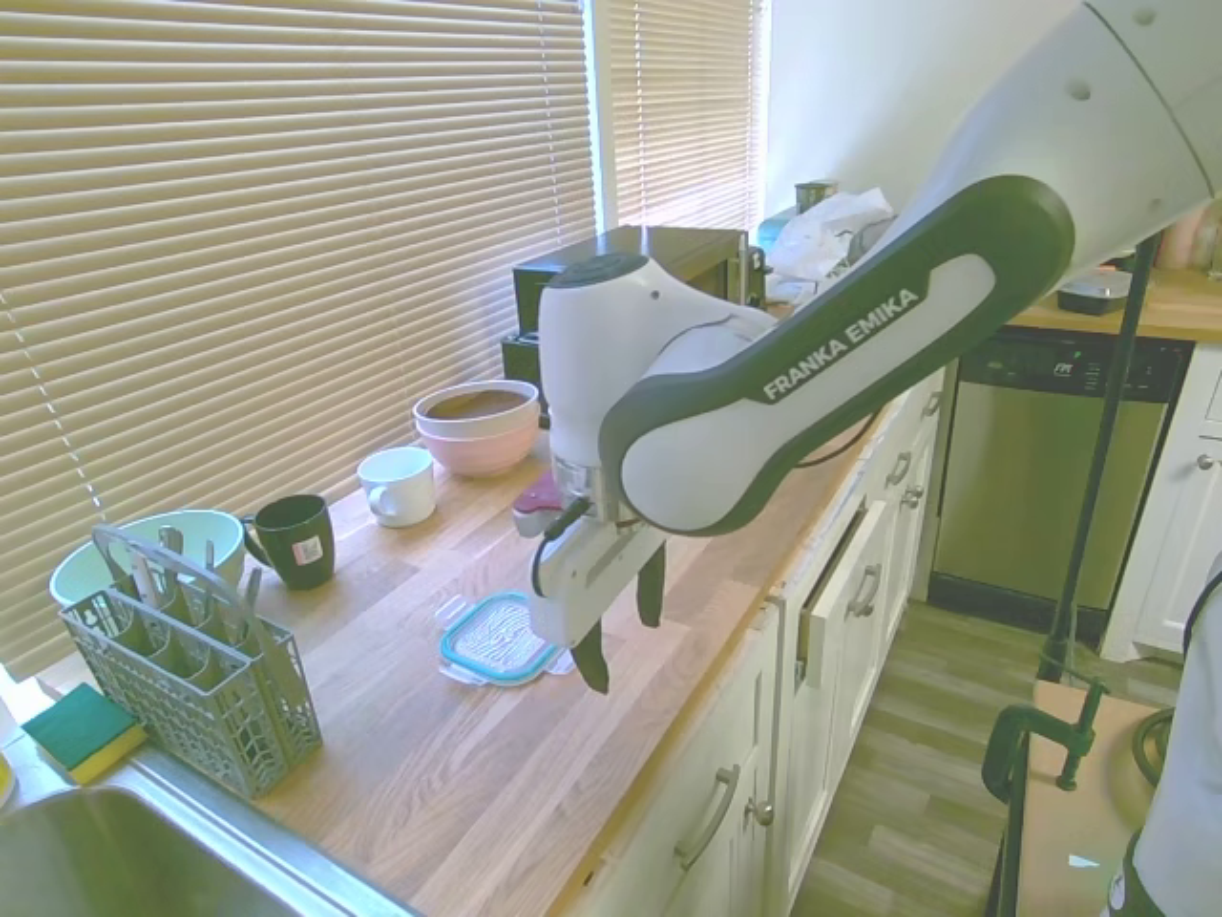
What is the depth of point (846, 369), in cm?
36.4
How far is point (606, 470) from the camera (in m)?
0.525
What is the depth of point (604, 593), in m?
0.568
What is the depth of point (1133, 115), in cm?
31.9
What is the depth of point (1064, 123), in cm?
32.8
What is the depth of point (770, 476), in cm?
39.7
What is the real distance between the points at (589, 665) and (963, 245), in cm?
42.9
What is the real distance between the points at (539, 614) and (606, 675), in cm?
11.4
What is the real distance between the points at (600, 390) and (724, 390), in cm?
12.8
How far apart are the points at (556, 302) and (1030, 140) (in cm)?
27.2
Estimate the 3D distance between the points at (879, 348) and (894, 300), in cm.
2.3
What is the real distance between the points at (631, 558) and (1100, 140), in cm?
39.7
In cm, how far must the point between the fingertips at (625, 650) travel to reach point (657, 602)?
5.1
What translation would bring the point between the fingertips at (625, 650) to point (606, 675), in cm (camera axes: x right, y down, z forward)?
-1.7, 0.8, -5.0
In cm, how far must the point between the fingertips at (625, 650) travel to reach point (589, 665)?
5.8
